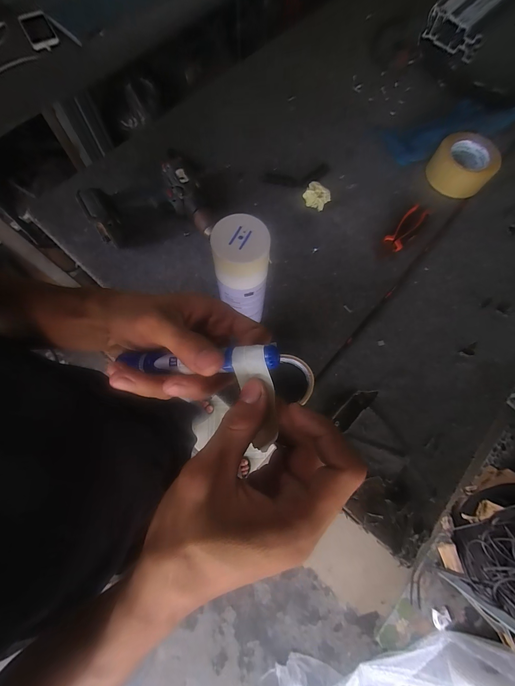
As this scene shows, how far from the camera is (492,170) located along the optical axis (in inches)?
20.64

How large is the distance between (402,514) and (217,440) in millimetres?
379

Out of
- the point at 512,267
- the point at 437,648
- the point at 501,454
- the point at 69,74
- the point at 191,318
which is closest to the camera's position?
the point at 191,318

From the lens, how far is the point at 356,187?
56.8 centimetres

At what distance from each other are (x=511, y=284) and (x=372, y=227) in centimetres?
27.6

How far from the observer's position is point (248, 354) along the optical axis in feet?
0.561

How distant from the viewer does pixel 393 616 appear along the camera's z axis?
119.4 centimetres

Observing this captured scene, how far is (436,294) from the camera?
0.501m

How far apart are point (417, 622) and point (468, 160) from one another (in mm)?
1684

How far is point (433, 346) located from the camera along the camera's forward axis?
1.557ft

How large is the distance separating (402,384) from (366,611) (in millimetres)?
1320

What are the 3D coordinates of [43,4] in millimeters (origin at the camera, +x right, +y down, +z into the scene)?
(-651, -1029, 851)

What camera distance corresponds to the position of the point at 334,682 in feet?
3.603

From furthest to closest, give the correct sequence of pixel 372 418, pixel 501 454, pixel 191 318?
1. pixel 501 454
2. pixel 372 418
3. pixel 191 318

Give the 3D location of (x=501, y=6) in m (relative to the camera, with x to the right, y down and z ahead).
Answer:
(0.273, -0.377, 0.314)

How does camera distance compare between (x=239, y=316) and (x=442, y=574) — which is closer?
(x=239, y=316)

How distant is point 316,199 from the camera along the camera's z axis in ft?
1.724

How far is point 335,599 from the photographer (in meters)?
1.188

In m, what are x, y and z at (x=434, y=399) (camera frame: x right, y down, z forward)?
(0.285, 0.090, 0.450)

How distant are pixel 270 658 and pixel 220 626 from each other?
0.231 m

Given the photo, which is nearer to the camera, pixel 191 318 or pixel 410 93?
pixel 191 318

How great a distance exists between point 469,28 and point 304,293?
1.141ft

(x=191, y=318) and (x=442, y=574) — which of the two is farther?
(x=442, y=574)
